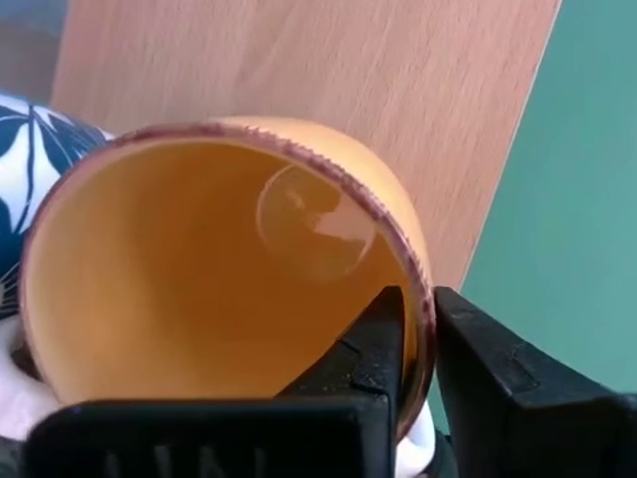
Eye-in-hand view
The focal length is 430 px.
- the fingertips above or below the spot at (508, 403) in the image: above
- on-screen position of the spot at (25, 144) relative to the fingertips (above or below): above
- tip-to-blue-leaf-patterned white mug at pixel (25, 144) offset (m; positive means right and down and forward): [-0.099, -0.041, 0.010]
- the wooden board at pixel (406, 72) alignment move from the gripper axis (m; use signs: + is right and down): [-0.001, -0.058]
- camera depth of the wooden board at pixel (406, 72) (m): 0.185
